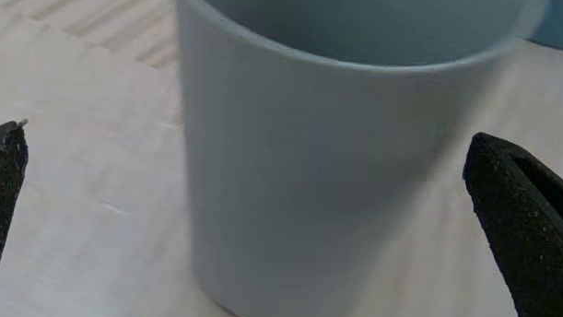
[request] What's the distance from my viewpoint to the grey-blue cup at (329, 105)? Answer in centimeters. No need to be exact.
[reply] roughly 12 cm
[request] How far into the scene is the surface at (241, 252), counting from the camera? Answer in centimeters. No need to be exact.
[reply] roughly 17 cm
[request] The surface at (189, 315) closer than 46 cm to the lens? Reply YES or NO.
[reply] YES
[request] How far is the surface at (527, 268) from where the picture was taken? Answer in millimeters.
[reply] roughly 111 mm
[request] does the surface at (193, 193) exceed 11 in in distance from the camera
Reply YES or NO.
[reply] NO
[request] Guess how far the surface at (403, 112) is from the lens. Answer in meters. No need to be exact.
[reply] roughly 0.12 m
